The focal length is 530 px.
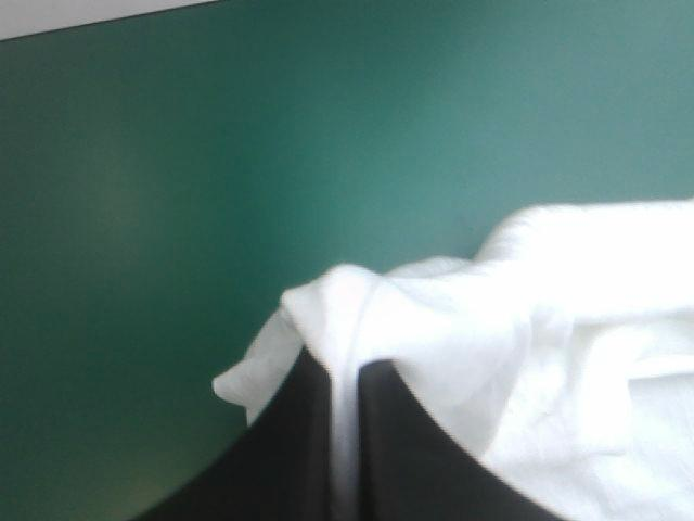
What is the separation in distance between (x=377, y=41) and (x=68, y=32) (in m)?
0.198

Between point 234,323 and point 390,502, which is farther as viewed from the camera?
point 234,323

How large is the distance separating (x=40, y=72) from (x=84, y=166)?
7.6 centimetres

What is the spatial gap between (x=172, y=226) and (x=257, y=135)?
7.1 centimetres

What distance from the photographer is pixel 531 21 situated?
32.3 centimetres

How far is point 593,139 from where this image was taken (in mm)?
297

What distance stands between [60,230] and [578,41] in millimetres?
317

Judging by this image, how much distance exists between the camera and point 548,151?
297 millimetres

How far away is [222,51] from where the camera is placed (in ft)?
1.096

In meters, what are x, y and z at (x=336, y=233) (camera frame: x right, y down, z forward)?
(-0.003, 0.000, 0.292)

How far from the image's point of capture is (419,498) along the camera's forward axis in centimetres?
6.2

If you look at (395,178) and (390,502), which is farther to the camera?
(395,178)

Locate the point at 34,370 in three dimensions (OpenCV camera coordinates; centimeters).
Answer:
(-16.1, 7.1, 28.2)

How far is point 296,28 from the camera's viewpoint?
1.098ft

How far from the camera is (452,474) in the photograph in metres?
0.068

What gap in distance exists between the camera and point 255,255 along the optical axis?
0.958 ft
